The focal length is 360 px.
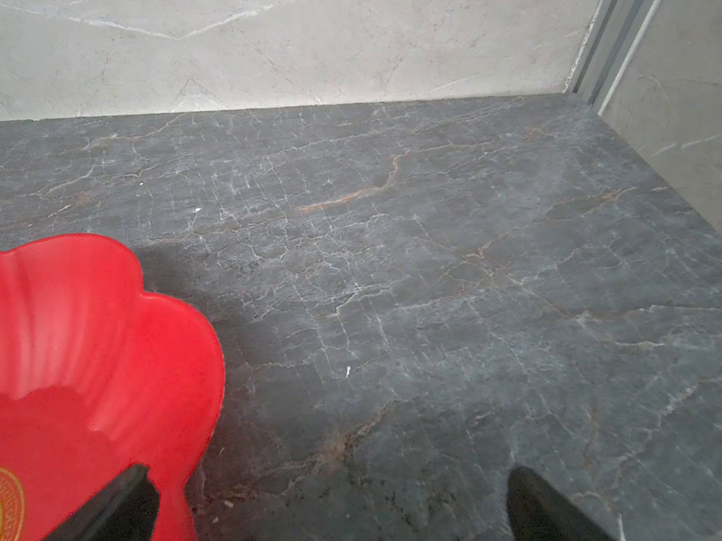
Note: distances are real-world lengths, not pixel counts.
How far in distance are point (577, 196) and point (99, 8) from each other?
1.544 feet

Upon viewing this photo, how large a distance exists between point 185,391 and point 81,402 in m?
0.080

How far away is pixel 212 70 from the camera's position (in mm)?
389

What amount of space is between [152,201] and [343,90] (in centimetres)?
24.5

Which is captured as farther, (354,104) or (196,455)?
(354,104)

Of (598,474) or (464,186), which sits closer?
(598,474)

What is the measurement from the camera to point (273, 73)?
0.397 m

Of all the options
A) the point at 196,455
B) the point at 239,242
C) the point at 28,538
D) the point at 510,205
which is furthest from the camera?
the point at 510,205

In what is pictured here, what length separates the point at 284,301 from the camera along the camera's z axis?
8.80 inches

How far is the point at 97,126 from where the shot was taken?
14.20 inches

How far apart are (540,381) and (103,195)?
343 millimetres

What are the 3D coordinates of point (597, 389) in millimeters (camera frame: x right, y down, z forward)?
(120, 57, 192)

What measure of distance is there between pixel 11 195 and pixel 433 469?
382mm

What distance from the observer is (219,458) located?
0.165 m

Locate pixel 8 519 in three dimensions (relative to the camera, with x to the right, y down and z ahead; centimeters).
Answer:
(-15.0, 10.0, 14.2)

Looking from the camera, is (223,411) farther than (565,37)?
No

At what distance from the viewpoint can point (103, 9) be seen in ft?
1.127

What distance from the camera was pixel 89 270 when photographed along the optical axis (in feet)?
0.597

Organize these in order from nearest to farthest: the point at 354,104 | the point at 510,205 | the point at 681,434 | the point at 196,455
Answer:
the point at 196,455 < the point at 681,434 < the point at 510,205 < the point at 354,104

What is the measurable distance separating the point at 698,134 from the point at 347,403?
0.369 meters

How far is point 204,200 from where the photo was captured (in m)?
0.285

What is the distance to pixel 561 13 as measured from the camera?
0.394 m

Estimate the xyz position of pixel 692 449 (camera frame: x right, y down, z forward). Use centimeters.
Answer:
(15.1, 7.7, 17.5)
